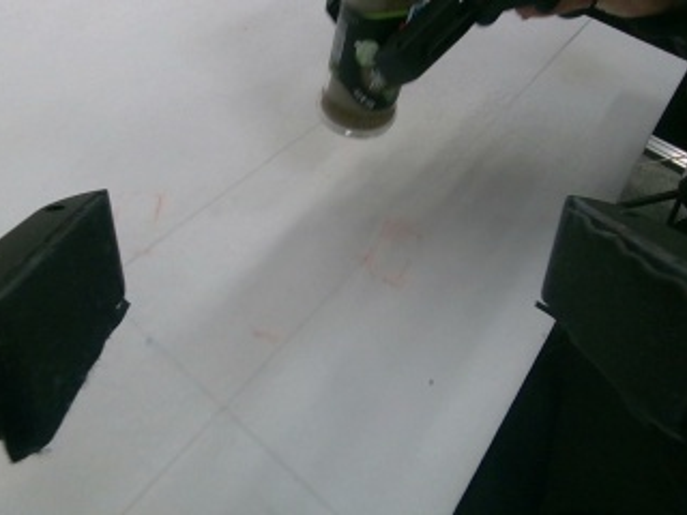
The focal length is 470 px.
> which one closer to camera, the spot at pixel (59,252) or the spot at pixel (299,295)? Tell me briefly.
Should be the spot at pixel (59,252).
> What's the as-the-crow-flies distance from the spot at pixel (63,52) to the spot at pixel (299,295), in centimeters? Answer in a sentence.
It's about 25.6cm.
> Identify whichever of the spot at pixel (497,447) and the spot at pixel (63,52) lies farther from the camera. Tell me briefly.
The spot at pixel (63,52), by depth.
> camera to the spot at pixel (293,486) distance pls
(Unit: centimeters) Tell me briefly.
19.9cm, roughly.
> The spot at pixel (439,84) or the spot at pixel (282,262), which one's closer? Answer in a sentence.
The spot at pixel (282,262) is closer to the camera.
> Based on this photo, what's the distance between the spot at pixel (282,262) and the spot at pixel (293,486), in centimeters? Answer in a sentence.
I'd say 11.5cm.
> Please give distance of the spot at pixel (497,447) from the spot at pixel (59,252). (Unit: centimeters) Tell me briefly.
Around 22.0cm, point to point.
